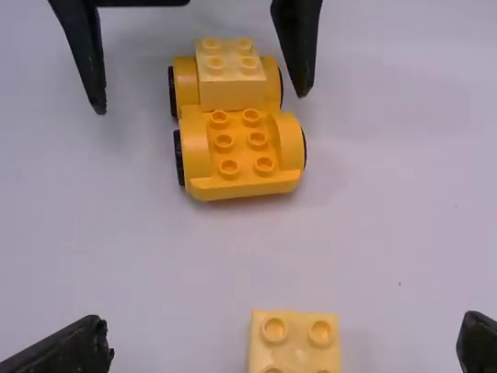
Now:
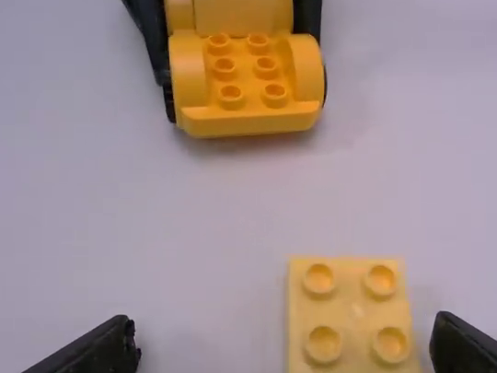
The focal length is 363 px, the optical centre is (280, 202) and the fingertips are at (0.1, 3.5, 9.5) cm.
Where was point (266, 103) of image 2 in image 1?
[257, 173]
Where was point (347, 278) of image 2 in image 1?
[295, 330]
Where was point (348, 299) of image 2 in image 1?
[295, 346]
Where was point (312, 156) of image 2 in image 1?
[294, 212]
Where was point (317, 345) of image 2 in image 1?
out of view
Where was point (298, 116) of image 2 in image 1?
[282, 183]
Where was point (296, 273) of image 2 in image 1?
[257, 324]
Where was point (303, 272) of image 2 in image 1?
[262, 324]
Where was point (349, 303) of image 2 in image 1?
[295, 350]
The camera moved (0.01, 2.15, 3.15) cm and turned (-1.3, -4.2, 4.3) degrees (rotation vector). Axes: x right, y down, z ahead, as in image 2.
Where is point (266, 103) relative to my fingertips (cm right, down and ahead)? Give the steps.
In image 1: (257, 173)
Lens distortion: small
With the camera's turn undone = (257, 173) rotated by (1.3, 4.2, -4.3) degrees = (281, 166)
Parallax in y = 166 − 103 = 63 px
Pixels from centre = 166 − 202 = -36 px
Depth = (focal length × move down − pixels from centre × move ahead) ÷ parallax = (363 × 2.15 − (-36) × 3.15) ÷ 63 = (780.45 − (-113.4)) ÷ 63 = 893.85 ÷ 63 = 14.2 cm
Right of the camera = (x − centre x) × depth ÷ focal length = (266 − 280) × 14.2 ÷ 363 = -0.5 cm
Down from the camera = (y − centre y) × depth ÷ focal length = (103 − 202) × 14.2 ÷ 363 = -3.9 cm
From the fingertips = (right, down, depth) − fingertips = (-0.5, -3.9, 14.2) − (0.1, 3.5, 9.5) = (-0.6, -7.4, 4.7) cm
Would closing now pinch that exact spot? no
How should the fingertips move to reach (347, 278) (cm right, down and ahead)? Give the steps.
In image 1: (295, 330)
Lens distortion: small
With the camera's turn undone = (295, 330) rotated by (1.3, 4.2, -4.3) degrees = (331, 319)
Parallax in y = 319 − 278 = 41 px
Pixels from centre = 319 − 202 = 117 px
Depth = (focal length × move down − pixels from centre × move ahead) ÷ parallax = (363 × 2.15 − 117 × 3.15) ÷ 41 = (780.45 − 368.55) ÷ 41 = 411.9 ÷ 41 = 10.0 cm
Right of the camera = (x − centre x) × depth ÷ focal length = (347 − 280) × 10.0 ÷ 363 = 1.8 cm
Down from the camera = (y − centre y) × depth ÷ focal length = (278 − 202) × 10.0 ÷ 363 = 2.1 cm
From the fingertips = (right, down, depth) − fingertips = (1.8, 2.1, 10.0) − (0.1, 3.5, 9.5) = (1.7, -1.4, 0.5) cm
Would closing now pinch that exact spot? maybe
